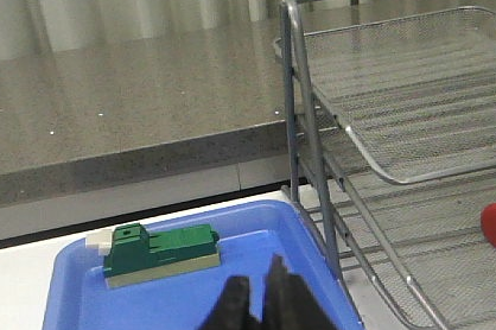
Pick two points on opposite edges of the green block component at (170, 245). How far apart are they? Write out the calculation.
Real size ≈ 11.8 cm
Edge pixels: (104, 259), (218, 236)
Apparent size = √((218 - 104)² + (259 - 236)²) = 116 px
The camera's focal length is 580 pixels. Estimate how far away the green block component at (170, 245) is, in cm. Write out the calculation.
Depth = focal length × real size / apparent size = 580 × 11.8 / 116 = 59.0 cm
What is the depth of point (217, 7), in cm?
123.2
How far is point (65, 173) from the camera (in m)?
0.682
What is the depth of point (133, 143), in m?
0.705
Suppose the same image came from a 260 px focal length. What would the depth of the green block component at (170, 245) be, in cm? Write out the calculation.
Depth = focal length × real size / apparent size = 260 × 11.8 / 116 = 26.4 cm
